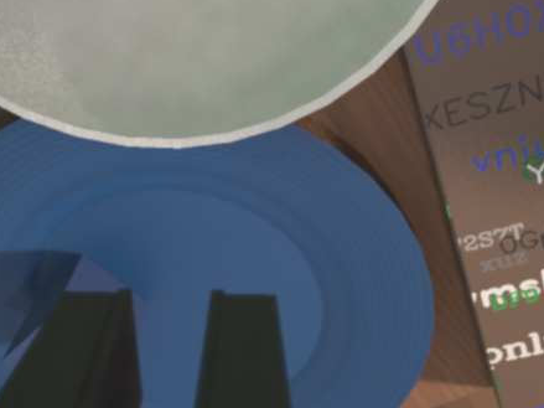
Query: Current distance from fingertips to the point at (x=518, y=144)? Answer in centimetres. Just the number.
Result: 18.9
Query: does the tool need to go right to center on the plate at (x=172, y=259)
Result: Nope.
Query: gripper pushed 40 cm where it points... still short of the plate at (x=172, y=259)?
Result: Nope.
